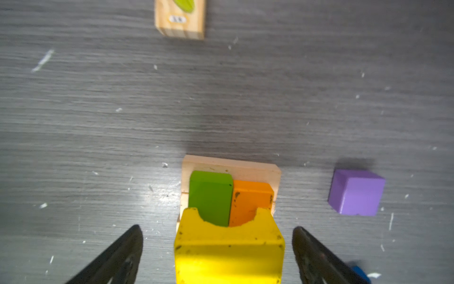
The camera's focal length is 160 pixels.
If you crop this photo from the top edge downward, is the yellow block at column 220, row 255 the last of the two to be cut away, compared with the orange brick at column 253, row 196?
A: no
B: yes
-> B
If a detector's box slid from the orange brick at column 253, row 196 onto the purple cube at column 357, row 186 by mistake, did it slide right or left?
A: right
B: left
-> A
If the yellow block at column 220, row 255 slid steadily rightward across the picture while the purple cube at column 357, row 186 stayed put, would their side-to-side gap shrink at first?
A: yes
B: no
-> A
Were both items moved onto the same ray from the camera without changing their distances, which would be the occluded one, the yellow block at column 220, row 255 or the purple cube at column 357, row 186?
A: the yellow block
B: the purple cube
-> B
